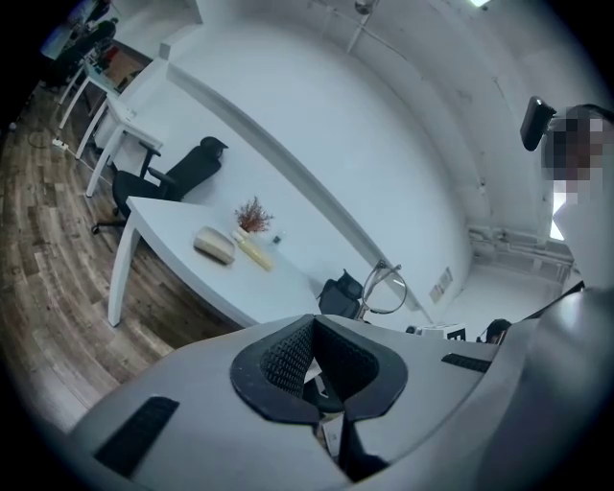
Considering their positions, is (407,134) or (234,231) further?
(407,134)

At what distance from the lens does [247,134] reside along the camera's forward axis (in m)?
1.122

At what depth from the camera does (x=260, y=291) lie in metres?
0.569

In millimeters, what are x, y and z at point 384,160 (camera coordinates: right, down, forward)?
(753, -851, 1256)

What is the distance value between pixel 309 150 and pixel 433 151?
64.86 inches

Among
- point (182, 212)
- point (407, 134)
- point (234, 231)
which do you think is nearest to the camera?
point (182, 212)

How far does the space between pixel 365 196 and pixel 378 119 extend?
35.00 inches

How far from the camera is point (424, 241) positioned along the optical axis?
5.041ft

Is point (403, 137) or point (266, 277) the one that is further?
point (403, 137)

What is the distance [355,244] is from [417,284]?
111.1 cm

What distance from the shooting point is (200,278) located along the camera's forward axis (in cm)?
35.4

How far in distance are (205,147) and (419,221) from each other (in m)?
2.349

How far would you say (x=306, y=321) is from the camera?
9.4 centimetres

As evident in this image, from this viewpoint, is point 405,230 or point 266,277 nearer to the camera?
point 266,277

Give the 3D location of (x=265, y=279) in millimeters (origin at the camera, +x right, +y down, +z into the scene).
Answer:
(-221, 175, 693)

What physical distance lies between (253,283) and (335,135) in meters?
1.371

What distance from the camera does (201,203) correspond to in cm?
115.1

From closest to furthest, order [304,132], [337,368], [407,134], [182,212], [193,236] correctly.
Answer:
[337,368]
[193,236]
[182,212]
[304,132]
[407,134]

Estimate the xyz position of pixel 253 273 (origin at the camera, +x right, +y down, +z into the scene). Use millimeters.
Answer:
(-263, 138, 648)

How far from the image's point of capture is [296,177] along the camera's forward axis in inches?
50.75

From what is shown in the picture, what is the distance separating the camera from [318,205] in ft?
4.512

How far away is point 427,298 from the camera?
177.1 cm

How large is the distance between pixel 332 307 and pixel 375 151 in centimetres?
153.7
